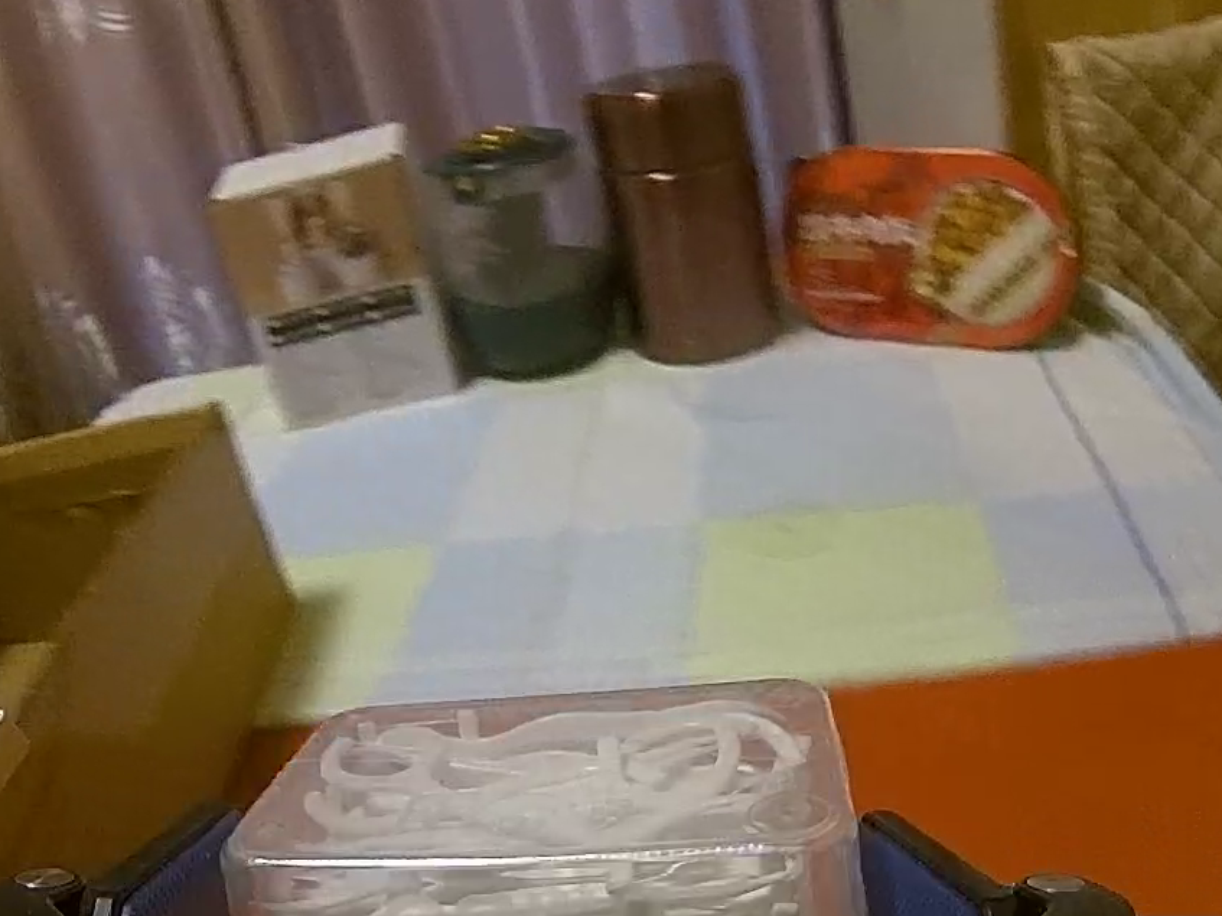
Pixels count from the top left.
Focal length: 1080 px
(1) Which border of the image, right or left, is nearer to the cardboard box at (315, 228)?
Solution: left
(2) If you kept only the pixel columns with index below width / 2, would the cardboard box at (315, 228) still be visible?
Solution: yes
